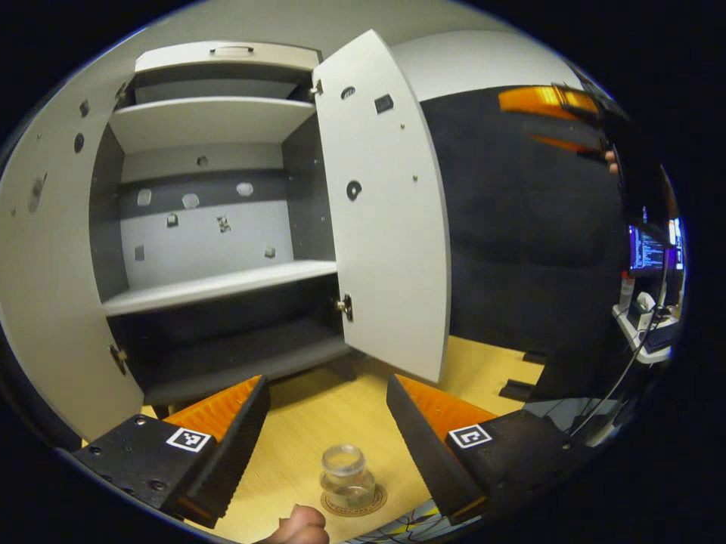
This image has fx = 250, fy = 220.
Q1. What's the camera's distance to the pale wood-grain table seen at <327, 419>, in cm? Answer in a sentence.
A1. From the viewpoint of this photo, the pale wood-grain table seen at <327, 419> is 40.6 cm away.

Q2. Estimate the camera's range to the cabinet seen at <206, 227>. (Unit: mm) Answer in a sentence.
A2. Relative to the camera, the cabinet seen at <206, 227> sits at a depth of 562 mm.

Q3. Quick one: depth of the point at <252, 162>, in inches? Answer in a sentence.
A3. Measured from the camera, the point at <252, 162> is 24.7 in away.

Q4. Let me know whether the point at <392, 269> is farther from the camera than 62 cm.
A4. No

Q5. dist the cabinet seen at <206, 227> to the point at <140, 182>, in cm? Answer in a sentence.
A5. From the cabinet seen at <206, 227> to the point at <140, 182> it is 26.8 cm.

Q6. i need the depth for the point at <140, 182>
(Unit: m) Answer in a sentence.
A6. The point at <140, 182> has a depth from the camera of 0.404 m.

